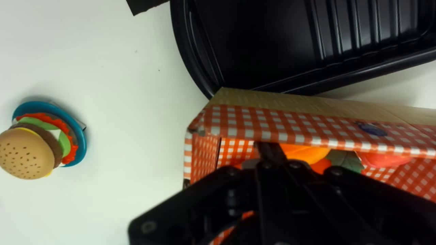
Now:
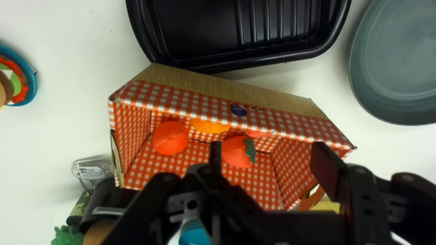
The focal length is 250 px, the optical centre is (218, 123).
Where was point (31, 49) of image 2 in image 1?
[78, 103]
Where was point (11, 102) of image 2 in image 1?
[62, 164]
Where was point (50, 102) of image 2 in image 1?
[101, 158]
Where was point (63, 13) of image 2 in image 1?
[107, 59]
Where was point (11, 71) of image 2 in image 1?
[59, 130]
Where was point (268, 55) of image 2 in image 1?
[363, 68]
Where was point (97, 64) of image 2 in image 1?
[147, 109]
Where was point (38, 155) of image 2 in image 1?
[94, 216]
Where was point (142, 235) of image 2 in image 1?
on the gripper
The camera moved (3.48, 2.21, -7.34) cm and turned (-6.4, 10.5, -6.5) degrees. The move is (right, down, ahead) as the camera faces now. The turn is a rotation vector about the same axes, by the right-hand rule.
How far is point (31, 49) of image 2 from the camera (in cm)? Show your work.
In image 1: (78, 103)
Lens distortion: small
With the camera's turn undone = (78, 103) rotated by (6.4, -10.5, 6.5) degrees = (12, 49)
Shift in x = 12 - 31 = -19 px
Pixels from centre = 12 - 218 = -206 px
Depth = (focal length × move right - pixels from centre × move ahead) / shift = (250 × 3.48 - (-206) × (-7.34)) / (-19) = (870 - 1512.04) / (-19) = -642.04 / (-19) = 33.8 cm
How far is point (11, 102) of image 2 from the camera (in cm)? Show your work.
In image 1: (62, 164)
Lens distortion: small
With the camera's turn undone = (62, 164) rotated by (6.4, -10.5, 6.5) degrees = (-12, 117)
Shift in x = -12 - 11 = -23 px
Pixels from centre = -12 - 218 = -230 px
Depth = (focal length × move right - pixels from centre × move ahead) / shift = (250 × 3.48 - (-230) × (-7.34)) / (-23) = (870 - 1688.2) / (-23) = -818.2 / (-23) = 35.6 cm
